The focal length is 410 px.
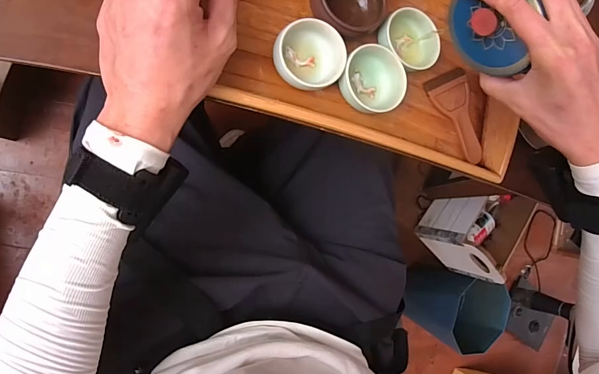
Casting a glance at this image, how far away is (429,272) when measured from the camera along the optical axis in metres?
1.053

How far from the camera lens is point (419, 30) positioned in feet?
1.157

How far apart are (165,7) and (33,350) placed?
21.7 cm

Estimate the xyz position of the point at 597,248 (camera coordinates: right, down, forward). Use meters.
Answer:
(0.235, 0.042, 0.258)

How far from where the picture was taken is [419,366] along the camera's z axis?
126.5cm

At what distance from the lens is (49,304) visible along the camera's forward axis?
206 millimetres

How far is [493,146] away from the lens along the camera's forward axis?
393 mm

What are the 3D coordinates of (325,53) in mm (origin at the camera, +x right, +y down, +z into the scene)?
(21, -112, 329)

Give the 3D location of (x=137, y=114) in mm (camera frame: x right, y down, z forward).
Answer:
(-97, -45, 230)

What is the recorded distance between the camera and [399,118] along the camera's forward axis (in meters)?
0.368

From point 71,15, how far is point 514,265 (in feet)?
5.113

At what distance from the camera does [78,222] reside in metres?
0.212

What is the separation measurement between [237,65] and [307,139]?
0.272 metres

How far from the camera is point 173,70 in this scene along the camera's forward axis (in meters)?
0.226

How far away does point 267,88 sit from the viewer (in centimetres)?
32.4
